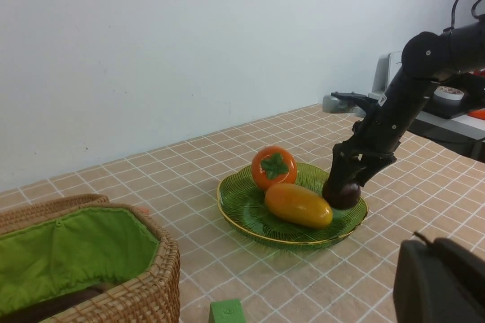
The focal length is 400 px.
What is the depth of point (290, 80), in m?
1.124
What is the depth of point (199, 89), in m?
0.906
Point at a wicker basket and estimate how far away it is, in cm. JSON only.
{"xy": [143, 301], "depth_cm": 36.2}
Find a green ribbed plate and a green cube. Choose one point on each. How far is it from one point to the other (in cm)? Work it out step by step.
Green ribbed plate: at (275, 232), depth: about 64.7 cm
Green cube: at (231, 306), depth: about 47.0 cm
Difference across the image: about 7.8 cm
Depth difference = 64.7 - 47.0 = 17.7 cm
Total distance = sqrt(difference across the image^2 + depth difference^2) = sqrt(7.8^2 + 17.7^2) = 19.3 cm
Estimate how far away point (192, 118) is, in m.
0.926
